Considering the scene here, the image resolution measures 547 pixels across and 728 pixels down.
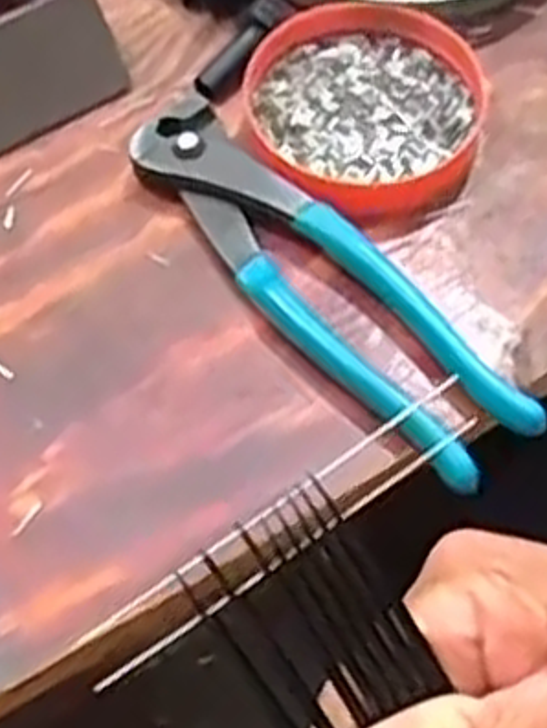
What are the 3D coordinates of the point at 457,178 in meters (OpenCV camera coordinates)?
(0.062, -0.062, 0.427)

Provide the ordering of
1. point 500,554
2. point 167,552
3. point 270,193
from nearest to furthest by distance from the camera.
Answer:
point 500,554
point 167,552
point 270,193

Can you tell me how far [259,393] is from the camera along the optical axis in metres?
0.38

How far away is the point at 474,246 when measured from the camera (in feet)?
1.36

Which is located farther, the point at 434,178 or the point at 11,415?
the point at 434,178

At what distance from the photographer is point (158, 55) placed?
460 millimetres

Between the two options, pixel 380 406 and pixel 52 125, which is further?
pixel 52 125

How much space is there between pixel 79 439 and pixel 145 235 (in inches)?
3.05

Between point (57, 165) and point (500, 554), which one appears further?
point (57, 165)

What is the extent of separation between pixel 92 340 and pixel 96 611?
0.09m

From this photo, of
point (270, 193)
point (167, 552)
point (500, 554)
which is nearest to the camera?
point (500, 554)

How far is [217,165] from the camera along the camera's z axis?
1.361 ft

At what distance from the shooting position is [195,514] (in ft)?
1.20

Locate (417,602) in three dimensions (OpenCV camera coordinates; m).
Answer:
(0.032, 0.054, 0.280)

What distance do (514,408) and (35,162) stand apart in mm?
186

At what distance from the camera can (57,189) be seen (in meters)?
0.43

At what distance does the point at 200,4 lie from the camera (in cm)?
47.0

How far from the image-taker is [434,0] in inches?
18.21

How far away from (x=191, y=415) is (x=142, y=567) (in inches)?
1.97

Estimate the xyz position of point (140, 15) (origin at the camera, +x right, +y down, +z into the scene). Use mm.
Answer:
(-48, -127, 470)

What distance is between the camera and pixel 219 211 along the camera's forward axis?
420 millimetres

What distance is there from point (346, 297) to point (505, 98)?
10.4 centimetres

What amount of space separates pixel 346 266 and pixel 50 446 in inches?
4.26
